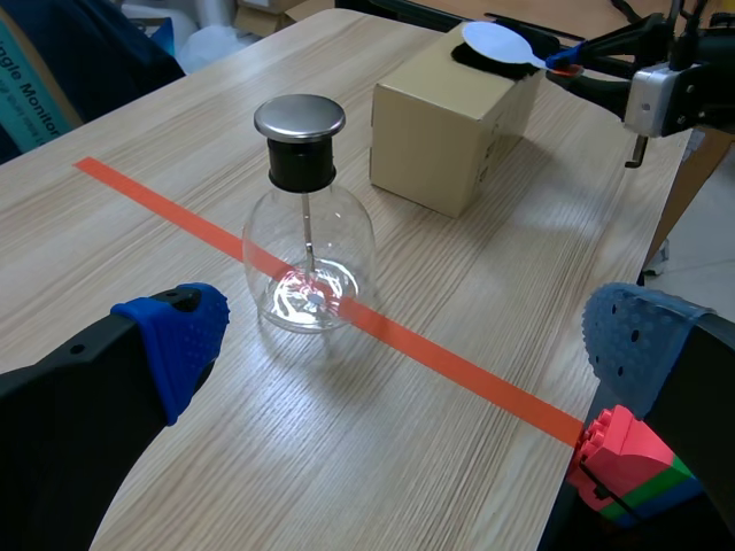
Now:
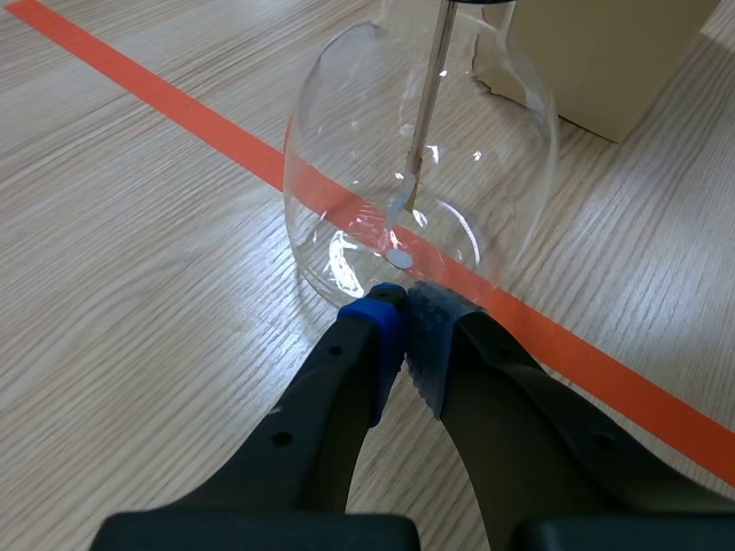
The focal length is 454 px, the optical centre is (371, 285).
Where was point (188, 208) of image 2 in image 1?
[196, 280]
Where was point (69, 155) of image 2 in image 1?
[125, 255]
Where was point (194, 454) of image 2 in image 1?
[206, 403]
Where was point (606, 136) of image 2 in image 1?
[448, 214]
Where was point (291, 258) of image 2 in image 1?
[254, 304]
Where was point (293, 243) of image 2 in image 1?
[254, 296]
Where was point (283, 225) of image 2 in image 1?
[247, 287]
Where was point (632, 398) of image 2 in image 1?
[439, 361]
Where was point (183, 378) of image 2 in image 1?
hidden
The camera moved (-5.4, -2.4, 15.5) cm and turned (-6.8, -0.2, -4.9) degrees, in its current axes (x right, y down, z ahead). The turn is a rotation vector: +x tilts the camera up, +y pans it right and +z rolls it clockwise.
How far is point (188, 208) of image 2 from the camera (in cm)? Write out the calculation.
Same point in image 1: (196, 280)
Lens distortion: small
With the camera's turn undone = (196, 280) rotated by (6.8, 0.2, 4.9) degrees = (199, 211)
Parallax in x = 199 − 188 = 11 px
Pixels from centre = 199 − 371 = -172 px
Depth = (focal length × move right − pixels from centre × move ahead) ÷ parallax = (454 × (-5.4) − (-172) × 15.5) ÷ 11 = (-2451.6 − (-2666)) ÷ 11 = 214.4 ÷ 11 = 19.5 cm
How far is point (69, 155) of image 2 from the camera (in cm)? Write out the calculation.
Same point in image 1: (125, 255)
Lens distortion: small
With the camera's turn undone = (125, 255) rotated by (6.8, 0.2, 4.9) degrees = (129, 179)
Parallax in x = 129 − 69 = 60 px
Pixels from centre = 129 − 371 = -242 px
Depth = (focal length × move right − pixels from centre × move ahead) ÷ parallax = (454 × (-5.4) − (-242) × 15.5) ÷ 60 = (-2451.6 − (-3751)) ÷ 60 = 1299.4 ÷ 60 = 21.7 cm
